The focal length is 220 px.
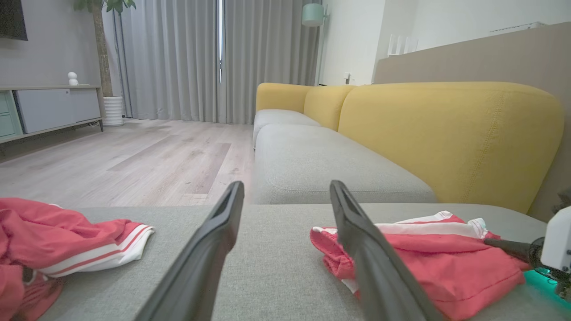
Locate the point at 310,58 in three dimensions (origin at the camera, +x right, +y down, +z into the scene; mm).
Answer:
(394, -1796, 3461)

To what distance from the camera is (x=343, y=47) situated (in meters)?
2.41

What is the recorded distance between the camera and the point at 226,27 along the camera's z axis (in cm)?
315.4

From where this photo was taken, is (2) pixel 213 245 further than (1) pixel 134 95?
No

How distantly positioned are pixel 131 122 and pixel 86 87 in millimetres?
972

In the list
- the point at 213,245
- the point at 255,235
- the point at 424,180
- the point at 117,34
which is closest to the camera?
the point at 213,245

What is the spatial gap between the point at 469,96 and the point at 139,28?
13.006 feet

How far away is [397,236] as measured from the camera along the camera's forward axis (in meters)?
0.28

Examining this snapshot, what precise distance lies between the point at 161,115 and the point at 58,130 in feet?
4.43

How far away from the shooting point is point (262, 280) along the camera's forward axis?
24.3cm

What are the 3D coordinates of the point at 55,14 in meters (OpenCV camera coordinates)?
(-2.310, -1.564, 1.999)

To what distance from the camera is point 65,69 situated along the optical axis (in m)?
2.19

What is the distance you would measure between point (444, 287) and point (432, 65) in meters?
1.36

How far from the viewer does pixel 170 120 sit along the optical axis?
342.8cm

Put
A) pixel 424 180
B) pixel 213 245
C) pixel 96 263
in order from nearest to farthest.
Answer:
pixel 213 245
pixel 96 263
pixel 424 180

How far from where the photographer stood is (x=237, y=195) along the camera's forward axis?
9.4 centimetres

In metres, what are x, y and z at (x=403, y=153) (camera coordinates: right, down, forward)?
(0.490, -0.070, 0.904)

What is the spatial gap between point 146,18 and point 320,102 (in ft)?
9.47

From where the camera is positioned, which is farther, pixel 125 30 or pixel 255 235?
pixel 125 30

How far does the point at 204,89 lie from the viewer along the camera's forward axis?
3.39 metres

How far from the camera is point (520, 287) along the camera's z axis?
0.25 metres

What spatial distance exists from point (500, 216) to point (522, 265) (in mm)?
275

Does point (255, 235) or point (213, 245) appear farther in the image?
point (255, 235)
